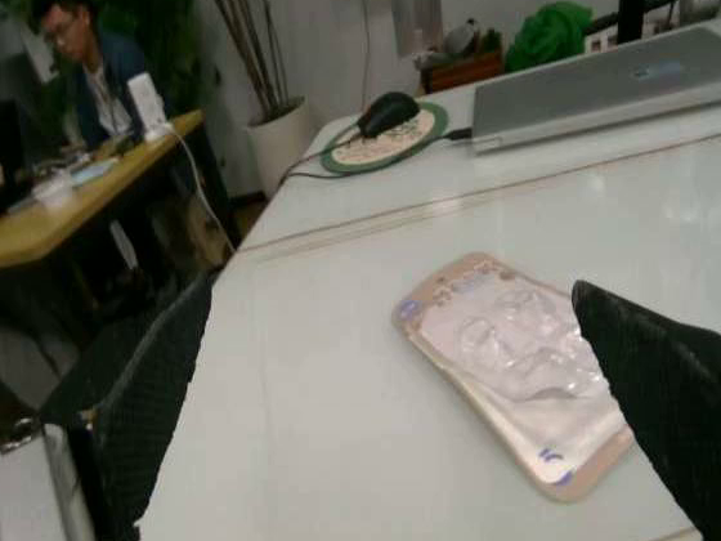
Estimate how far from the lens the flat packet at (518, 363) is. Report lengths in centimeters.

29.6 centimeters

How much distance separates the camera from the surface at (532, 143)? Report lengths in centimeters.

53.2 centimeters

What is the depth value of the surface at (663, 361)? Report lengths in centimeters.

8.9 centimeters

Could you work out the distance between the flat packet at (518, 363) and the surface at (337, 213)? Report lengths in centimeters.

31.4 centimeters

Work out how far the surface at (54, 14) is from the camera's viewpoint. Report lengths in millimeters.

1657 millimeters

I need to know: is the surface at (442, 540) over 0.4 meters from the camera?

no

